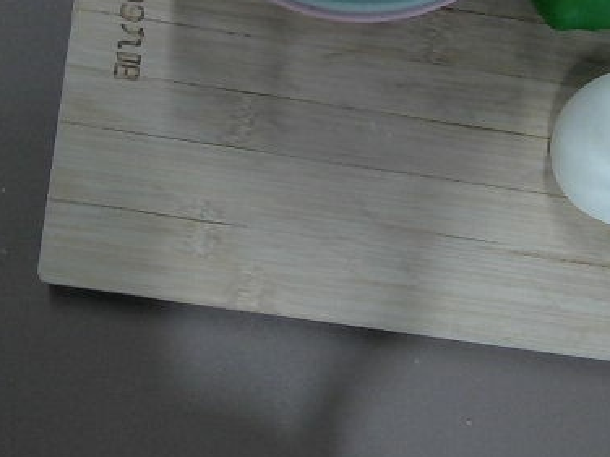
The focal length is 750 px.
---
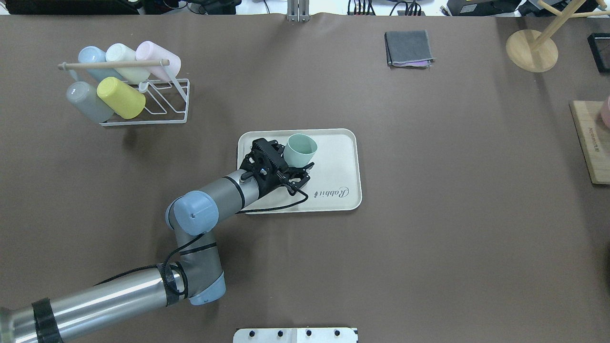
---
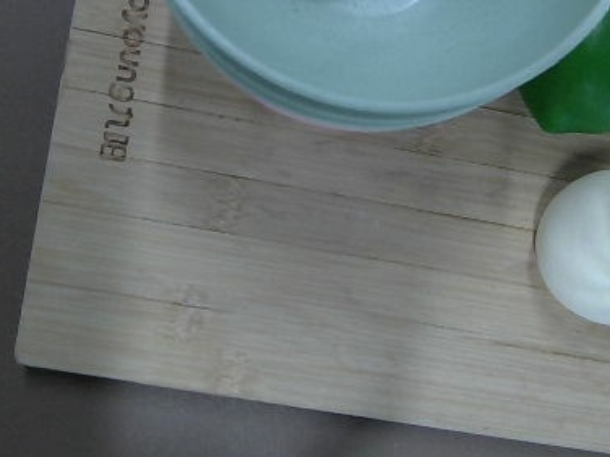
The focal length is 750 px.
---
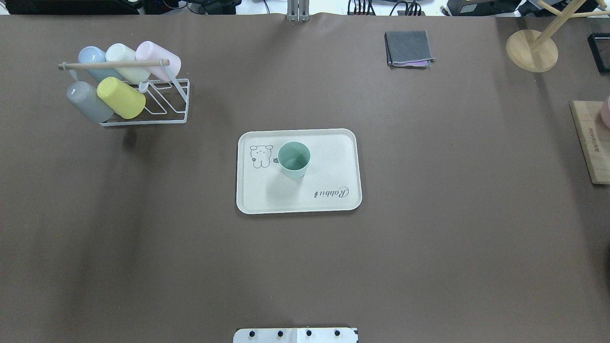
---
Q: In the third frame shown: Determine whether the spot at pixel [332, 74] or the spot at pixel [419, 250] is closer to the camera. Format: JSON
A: {"estimate": "spot at pixel [332, 74]"}
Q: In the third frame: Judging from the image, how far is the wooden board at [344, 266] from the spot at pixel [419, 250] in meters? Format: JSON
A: {"estimate_m": 0.031}
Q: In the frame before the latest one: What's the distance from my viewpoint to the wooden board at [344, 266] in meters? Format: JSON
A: {"estimate_m": 0.301}
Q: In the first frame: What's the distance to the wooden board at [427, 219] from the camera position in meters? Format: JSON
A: {"estimate_m": 0.301}
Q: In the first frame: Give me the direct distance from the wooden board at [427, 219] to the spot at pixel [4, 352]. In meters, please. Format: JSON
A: {"estimate_m": 0.183}
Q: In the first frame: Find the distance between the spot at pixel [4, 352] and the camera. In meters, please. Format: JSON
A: {"estimate_m": 0.321}
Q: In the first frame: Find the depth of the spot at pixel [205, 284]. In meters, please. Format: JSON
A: {"estimate_m": 0.305}
